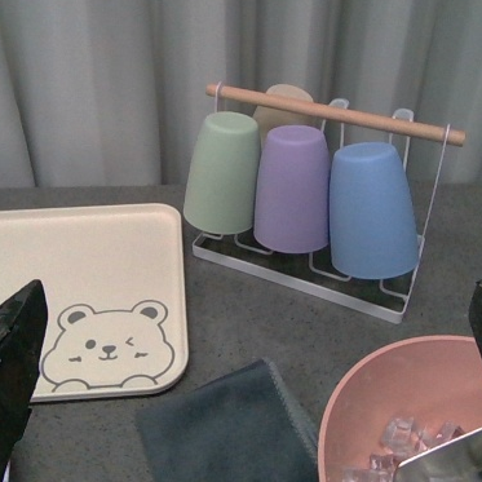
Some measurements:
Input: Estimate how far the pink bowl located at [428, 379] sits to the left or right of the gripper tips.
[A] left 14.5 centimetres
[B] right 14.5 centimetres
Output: B
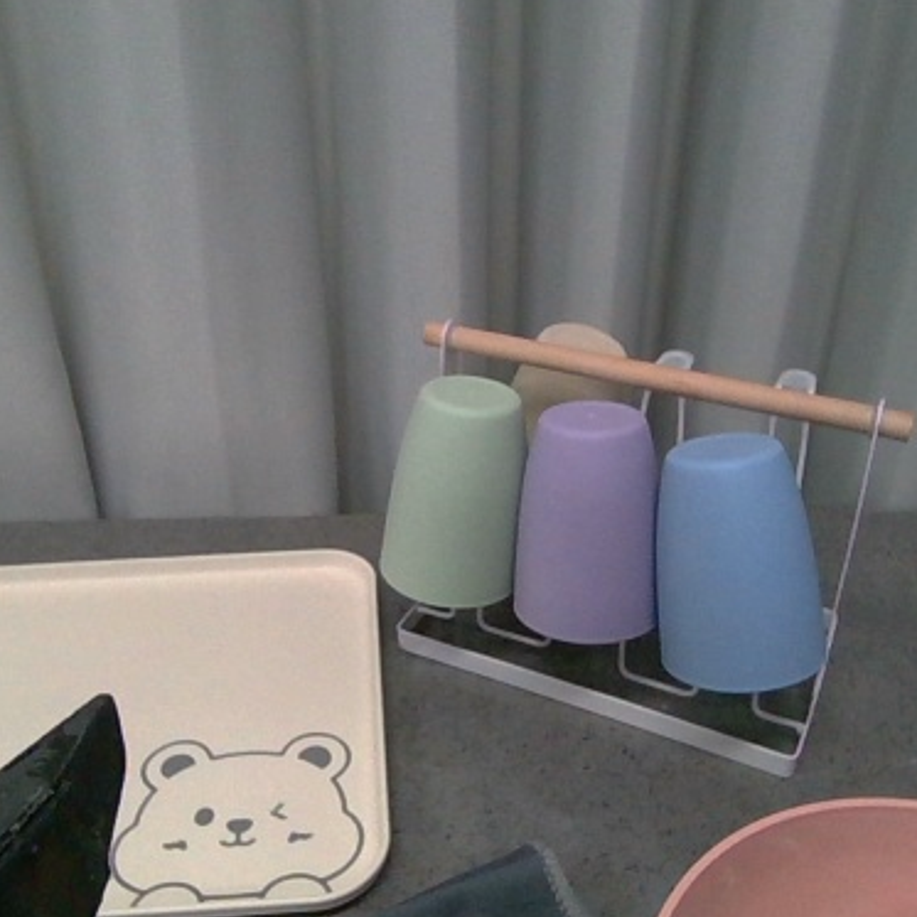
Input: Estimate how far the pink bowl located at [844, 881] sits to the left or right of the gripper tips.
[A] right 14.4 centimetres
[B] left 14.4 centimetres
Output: A
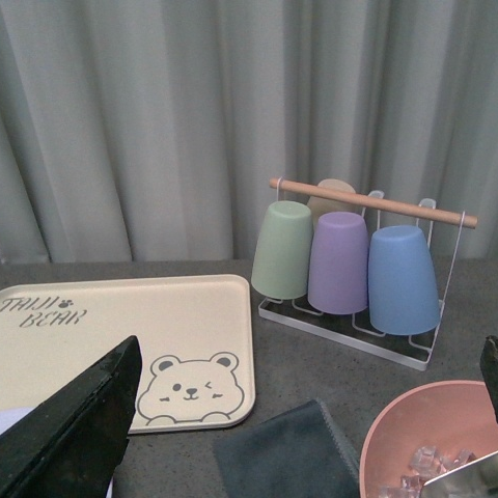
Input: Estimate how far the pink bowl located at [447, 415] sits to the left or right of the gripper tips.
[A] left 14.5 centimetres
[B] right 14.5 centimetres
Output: B
